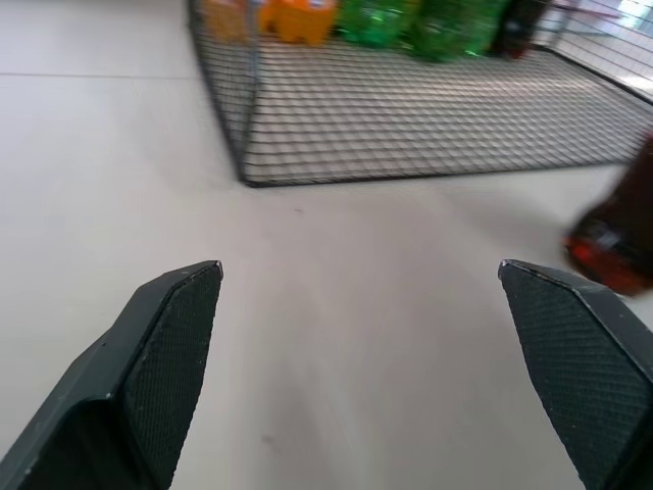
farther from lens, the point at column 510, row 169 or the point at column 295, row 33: The point at column 295, row 33
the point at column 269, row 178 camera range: 9 inches
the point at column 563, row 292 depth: 3 inches
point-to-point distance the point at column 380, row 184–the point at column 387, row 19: 9 inches
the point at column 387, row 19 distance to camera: 16 inches
